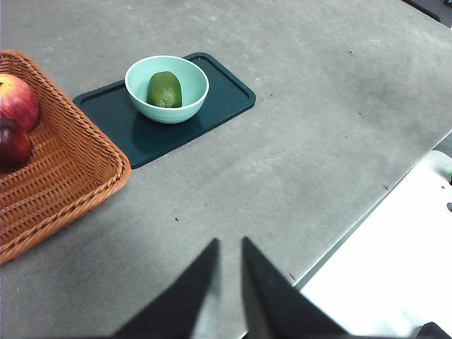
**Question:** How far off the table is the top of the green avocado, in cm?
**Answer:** 4.9 cm

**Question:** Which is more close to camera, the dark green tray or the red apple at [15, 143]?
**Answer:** the red apple

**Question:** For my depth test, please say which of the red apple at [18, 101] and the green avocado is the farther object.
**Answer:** the green avocado

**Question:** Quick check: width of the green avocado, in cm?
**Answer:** 4.9 cm

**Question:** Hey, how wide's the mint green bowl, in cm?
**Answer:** 12.0 cm

